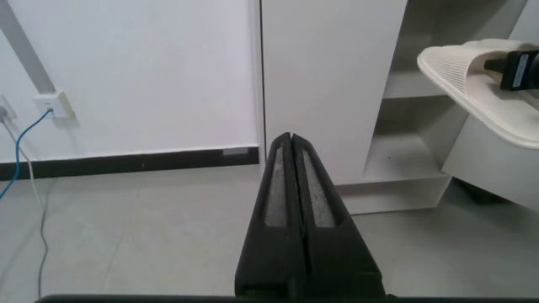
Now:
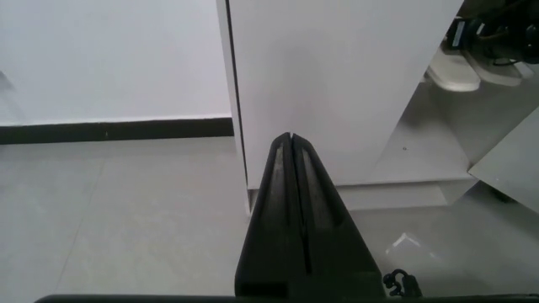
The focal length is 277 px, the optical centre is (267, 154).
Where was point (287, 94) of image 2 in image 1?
[298, 103]
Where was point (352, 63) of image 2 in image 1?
[339, 80]
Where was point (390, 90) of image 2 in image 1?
[366, 99]
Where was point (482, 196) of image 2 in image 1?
[460, 200]
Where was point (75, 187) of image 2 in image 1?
[116, 207]
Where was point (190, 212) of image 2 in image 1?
[216, 223]
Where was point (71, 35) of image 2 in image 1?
[133, 84]
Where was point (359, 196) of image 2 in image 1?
[357, 203]
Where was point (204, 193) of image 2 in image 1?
[227, 207]
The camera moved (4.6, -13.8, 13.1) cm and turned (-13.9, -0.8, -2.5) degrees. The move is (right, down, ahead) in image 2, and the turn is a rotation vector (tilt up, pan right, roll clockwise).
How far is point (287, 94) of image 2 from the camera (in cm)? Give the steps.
Same point in image 1: (298, 103)
Lens distortion: small
With the camera's turn undone = (298, 103) rotated by (13.9, 0.8, 2.5) degrees = (308, 30)
Disparity in y = 30 − 94 = -64 px
Pixels from centre = 30 − 154 = -124 px
Depth = (focal length × move down − pixels from centre × move ahead) ÷ disparity = (277 × (-13.8) − (-124) × 13.1) ÷ (-64) = (-3822.6 − (-1624.4)) ÷ (-64) = -2198.2 ÷ (-64) = 34.3 cm
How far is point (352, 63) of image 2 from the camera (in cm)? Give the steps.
Same point in image 1: (339, 80)
Lens distortion: small
With the camera's turn undone = (339, 80) rotated by (13.9, 0.8, 2.5) degrees = (356, 5)
Disparity in y = 5 − 63 = -58 px
Pixels from centre = 5 − 154 = -149 px
Depth = (focal length × move down − pixels from centre × move ahead) ÷ disparity = (277 × (-13.8) − (-149) × 13.1) ÷ (-58) = (-3822.6 − (-1951.9)) ÷ (-58) = -1870.7 ÷ (-58) = 32.3 cm
